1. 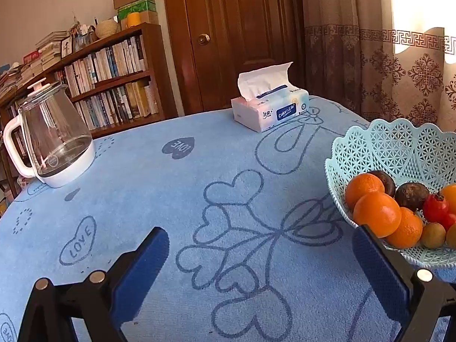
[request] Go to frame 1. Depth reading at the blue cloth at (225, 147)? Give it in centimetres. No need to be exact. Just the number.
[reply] 36
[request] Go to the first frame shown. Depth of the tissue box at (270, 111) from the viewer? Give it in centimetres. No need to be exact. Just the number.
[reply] 39
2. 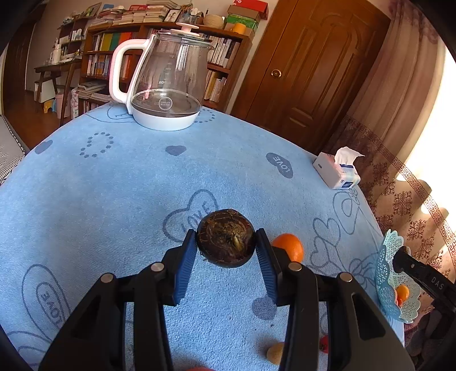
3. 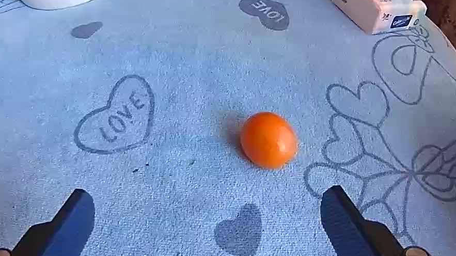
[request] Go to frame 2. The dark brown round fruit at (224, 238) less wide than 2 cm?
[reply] no
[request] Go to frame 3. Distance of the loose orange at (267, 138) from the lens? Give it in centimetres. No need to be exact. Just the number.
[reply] 21
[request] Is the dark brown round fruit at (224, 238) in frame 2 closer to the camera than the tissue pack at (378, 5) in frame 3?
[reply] yes
